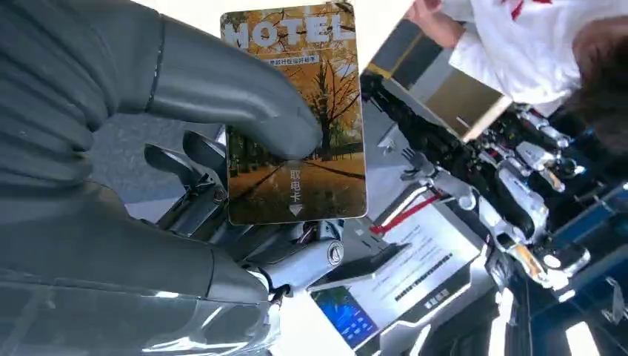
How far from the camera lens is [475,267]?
215.80 inches

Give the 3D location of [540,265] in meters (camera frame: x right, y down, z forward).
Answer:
(1.181, 0.441, 1.652)

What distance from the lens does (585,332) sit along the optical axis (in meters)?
2.507

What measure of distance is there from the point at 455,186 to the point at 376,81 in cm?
98.0

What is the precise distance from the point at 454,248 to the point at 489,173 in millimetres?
4336

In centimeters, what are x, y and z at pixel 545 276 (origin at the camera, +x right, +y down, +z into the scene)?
(119.1, 49.3, 163.4)

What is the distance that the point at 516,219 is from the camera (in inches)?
63.44

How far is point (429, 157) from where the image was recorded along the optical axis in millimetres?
1869

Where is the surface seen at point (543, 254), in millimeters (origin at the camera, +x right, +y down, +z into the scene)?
(1194, 387, 1654)

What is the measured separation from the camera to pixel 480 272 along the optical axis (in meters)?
5.434

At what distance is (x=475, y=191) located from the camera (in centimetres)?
161.9

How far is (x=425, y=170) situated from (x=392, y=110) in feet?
1.782

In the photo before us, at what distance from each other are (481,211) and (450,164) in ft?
1.035

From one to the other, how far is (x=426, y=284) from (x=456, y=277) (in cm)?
53.3

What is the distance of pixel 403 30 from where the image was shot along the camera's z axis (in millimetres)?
2253

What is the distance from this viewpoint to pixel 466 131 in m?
2.248

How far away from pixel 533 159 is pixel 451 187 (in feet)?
6.902

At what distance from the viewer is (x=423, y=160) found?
1.812 m
